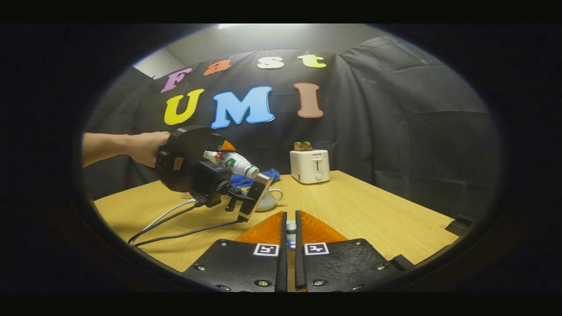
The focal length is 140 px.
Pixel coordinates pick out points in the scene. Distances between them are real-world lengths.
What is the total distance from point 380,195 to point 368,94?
2.108ft

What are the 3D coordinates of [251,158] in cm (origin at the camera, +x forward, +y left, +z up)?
(76.2, 14.0, 8.1)

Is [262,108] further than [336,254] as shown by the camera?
Yes

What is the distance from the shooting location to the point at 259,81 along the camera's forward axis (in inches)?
27.19

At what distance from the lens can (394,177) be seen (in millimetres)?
549

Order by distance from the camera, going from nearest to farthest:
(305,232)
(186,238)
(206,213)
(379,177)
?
(305,232)
(186,238)
(206,213)
(379,177)

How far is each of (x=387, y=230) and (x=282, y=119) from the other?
70.9 cm

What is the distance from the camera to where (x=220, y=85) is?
68.8cm

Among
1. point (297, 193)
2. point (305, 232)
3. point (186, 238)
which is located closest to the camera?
point (305, 232)

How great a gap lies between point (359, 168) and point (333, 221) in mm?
597

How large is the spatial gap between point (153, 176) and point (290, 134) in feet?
3.258

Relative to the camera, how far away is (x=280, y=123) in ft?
2.360

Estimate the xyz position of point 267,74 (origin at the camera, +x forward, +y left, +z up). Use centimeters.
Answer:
(69.0, 6.3, 66.6)

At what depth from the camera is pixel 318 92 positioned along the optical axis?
70.0 cm

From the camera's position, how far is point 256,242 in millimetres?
85

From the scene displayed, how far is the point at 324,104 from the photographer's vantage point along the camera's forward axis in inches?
28.15

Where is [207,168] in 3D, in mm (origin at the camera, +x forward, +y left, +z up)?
(189, 99, 5)

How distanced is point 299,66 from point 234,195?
95.7cm

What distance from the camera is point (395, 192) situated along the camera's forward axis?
0.544 meters

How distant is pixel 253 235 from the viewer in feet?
0.306

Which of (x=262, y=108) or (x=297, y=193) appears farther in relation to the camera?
(x=262, y=108)

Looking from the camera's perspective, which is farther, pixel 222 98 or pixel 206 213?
pixel 222 98

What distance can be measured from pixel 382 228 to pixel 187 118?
3.293 feet
